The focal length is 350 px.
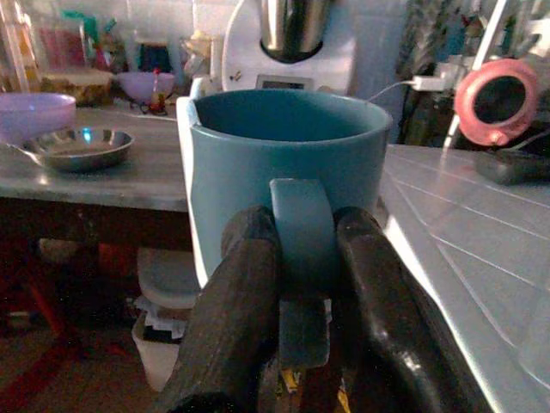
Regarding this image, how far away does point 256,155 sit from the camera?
0.095 m

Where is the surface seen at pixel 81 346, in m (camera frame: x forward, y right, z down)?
(0.989, -0.554, 0.411)

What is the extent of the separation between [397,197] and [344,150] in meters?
0.308

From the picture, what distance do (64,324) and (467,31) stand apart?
1.195 m

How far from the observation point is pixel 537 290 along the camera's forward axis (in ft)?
0.782

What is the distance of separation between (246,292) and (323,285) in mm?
24

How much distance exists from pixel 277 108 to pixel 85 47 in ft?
2.785

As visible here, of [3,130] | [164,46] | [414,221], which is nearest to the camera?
[414,221]

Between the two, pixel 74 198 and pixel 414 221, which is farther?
pixel 74 198

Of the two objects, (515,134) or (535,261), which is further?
(515,134)

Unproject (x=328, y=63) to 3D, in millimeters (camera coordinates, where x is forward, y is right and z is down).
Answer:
(686, 107, -276)

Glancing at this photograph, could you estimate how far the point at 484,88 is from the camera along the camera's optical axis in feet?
1.832

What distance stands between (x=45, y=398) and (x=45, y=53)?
33.11 inches

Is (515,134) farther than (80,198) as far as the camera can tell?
Yes

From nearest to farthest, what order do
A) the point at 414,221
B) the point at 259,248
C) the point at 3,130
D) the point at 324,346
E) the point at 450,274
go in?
1. the point at 259,248
2. the point at 324,346
3. the point at 450,274
4. the point at 414,221
5. the point at 3,130

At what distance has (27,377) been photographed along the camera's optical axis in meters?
0.929

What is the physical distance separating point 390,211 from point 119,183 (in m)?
0.316

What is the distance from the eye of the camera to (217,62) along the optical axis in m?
0.853

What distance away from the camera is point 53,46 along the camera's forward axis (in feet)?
2.405

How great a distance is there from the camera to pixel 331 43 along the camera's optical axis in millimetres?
692

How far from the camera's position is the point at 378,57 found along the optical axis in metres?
0.850

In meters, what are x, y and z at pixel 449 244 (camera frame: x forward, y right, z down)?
(0.291, 0.146, 0.035)

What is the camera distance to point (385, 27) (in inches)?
32.51
